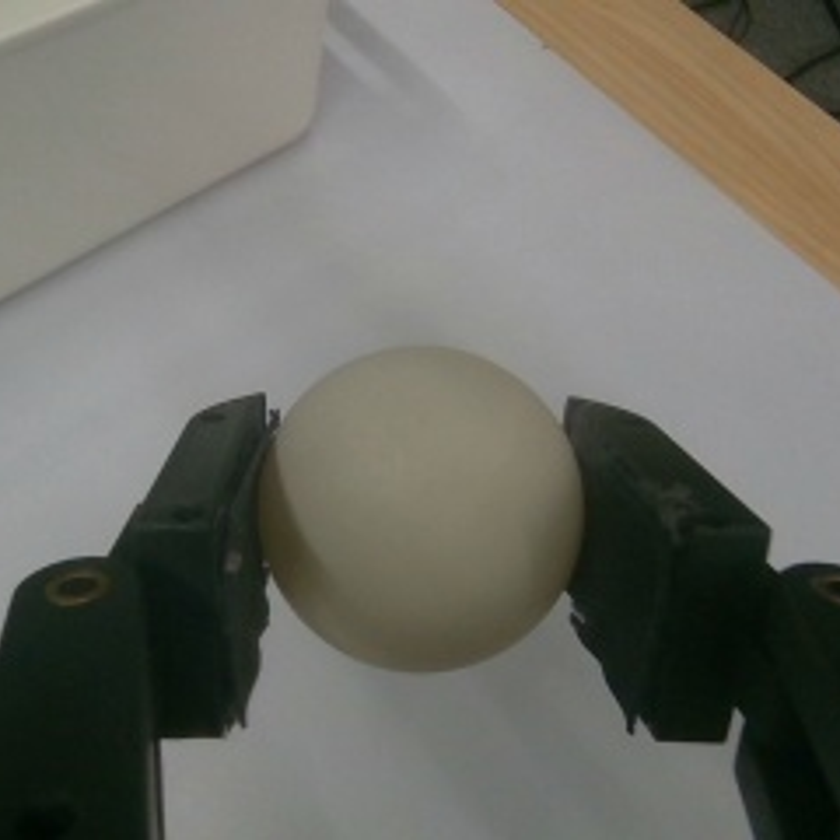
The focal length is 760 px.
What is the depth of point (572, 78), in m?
0.313
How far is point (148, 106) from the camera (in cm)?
22.2
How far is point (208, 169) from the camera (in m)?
0.264
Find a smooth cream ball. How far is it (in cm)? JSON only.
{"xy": [418, 516], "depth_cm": 8.3}
